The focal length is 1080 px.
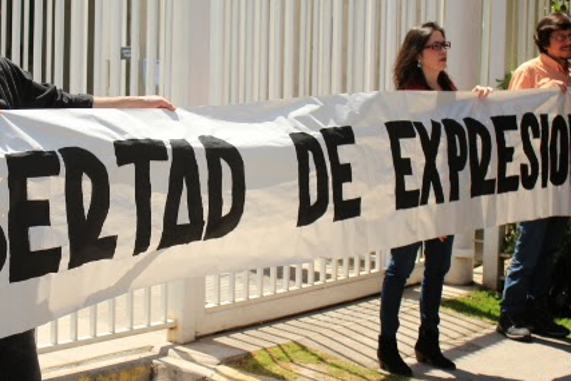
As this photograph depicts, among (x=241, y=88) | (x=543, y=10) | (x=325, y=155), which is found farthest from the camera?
(x=543, y=10)

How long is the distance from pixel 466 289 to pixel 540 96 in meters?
1.93

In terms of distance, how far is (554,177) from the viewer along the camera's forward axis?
6.74 metres

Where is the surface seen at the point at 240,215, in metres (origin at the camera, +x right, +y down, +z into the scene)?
(-0.20, 0.11, 4.77)

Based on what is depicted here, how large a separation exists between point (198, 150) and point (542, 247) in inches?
119

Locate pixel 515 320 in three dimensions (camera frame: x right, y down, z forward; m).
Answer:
(1.41, 0.79, 6.77)

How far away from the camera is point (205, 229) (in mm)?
4622

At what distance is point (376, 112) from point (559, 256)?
103 inches

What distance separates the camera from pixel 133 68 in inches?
225

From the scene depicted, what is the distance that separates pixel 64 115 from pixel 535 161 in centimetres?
342

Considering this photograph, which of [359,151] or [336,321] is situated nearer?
[359,151]

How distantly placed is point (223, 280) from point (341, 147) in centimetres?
203

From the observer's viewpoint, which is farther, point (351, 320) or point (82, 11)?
point (351, 320)

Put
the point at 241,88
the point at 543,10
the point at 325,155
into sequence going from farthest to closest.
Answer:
the point at 543,10, the point at 241,88, the point at 325,155

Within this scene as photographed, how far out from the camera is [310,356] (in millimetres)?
5956

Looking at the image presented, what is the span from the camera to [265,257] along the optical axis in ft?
16.3

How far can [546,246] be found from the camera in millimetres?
6861

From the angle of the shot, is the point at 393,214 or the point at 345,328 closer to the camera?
the point at 393,214

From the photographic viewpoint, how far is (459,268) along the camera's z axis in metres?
8.08

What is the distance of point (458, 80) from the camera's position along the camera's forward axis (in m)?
7.96

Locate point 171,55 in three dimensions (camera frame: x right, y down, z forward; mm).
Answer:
(-629, -749, 5951)

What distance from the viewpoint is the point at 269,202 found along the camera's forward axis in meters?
4.91

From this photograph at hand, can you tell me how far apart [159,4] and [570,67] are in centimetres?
275
